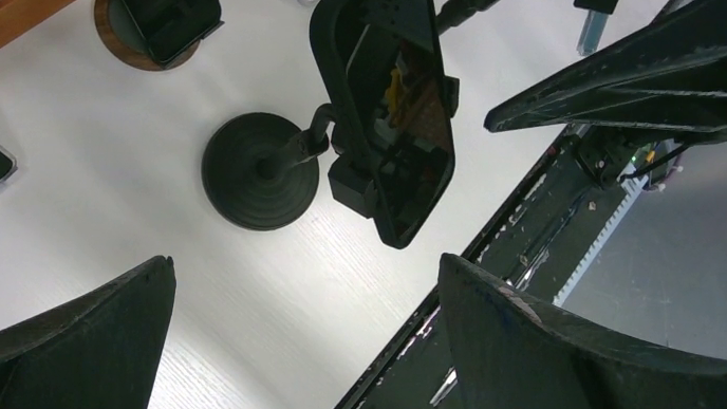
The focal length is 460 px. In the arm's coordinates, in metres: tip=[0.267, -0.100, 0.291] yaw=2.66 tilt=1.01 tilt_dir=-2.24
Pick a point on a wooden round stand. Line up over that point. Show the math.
Wooden round stand: pixel (116, 31)
Going straight down, the gripper lands at: (215, 255)
Gap right in the image ≈ -0.090 m
Gap up in the image ≈ 0.194 m
Image right, in the arm's axes = (cos(yaw), sin(yaw)) = (cos(2.66), sin(2.66)) = (-0.886, 0.463)
Image up, in the arm's axes = (-sin(yaw), cos(yaw)) = (-0.463, -0.886)
Move = gap right × image right + gap up × image up = -0.090 × (-0.886, 0.463) + 0.194 × (-0.463, -0.886) = (-0.010, -0.214) m
Target = tip + move = (0.267, -0.100) + (-0.010, -0.214) = (0.257, -0.314) m
Distance to move = √((-0.010)² + (-0.214)²) = 0.214 m
Lined up before the move (within 0.02 m)? 0.214 ≥ 0.02, so no
